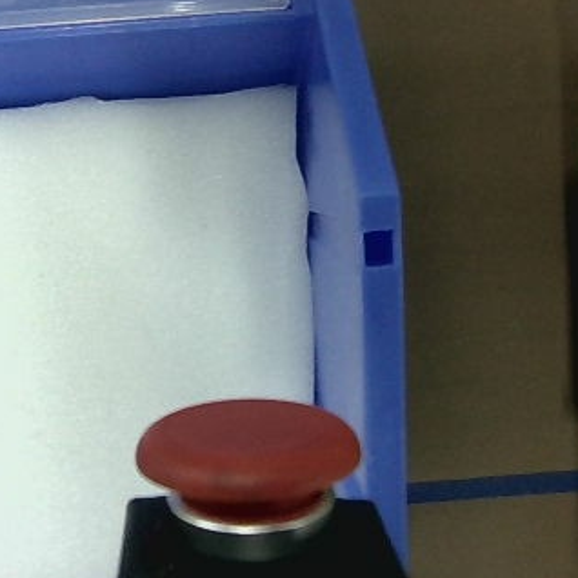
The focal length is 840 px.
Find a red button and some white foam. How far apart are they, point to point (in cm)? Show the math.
Red button: pixel (251, 460), depth ≈ 13.6 cm
White foam: pixel (106, 275), depth ≈ 34.8 cm
Gap across the image ≈ 5.2 cm
Depth gap = 34.8 − 13.6 = 21.2 cm
Distance = √(gap across the image² + depth gap²) = √(5.2² + 21.2²) = 21.8 cm
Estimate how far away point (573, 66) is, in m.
0.368
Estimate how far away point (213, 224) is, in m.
0.345
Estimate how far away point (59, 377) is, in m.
0.352
